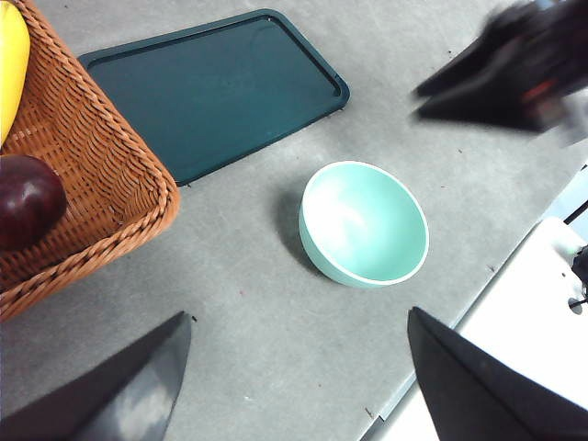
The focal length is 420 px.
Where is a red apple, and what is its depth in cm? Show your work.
Pixel: (33, 202)
Edges: (33, 157), (33, 243)
Size in the image = 243 − 157 = 86 px
Physical size ≈ 5.7 cm
Depth = focal length × physical size / size in the image = 420 × 5.7 / 86 = 27.8 cm
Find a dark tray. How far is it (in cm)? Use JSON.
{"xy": [213, 92], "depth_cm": 43.7}
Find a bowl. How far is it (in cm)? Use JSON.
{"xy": [362, 222], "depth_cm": 43.1}
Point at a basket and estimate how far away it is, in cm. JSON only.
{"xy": [123, 197], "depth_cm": 32.6}
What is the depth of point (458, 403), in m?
0.091
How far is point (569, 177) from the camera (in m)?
0.590
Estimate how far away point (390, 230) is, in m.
0.408
